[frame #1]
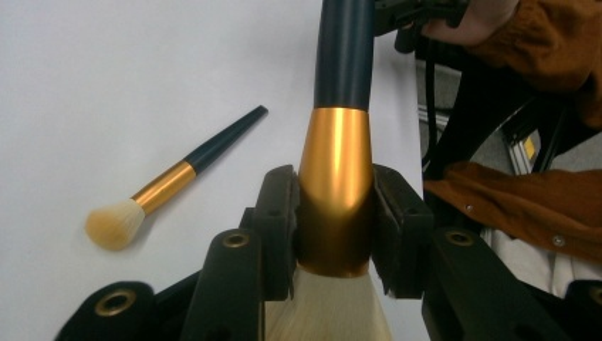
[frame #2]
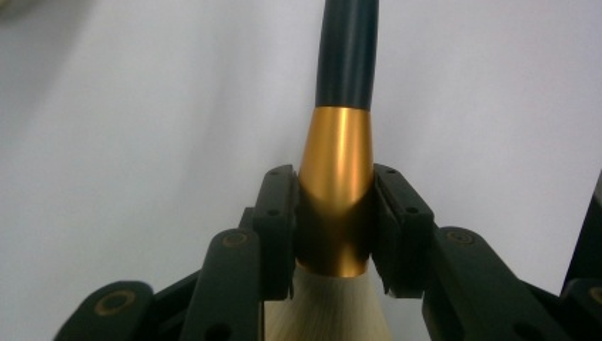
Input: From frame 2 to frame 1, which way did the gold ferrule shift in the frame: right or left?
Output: Left
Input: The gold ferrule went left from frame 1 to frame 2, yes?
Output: No
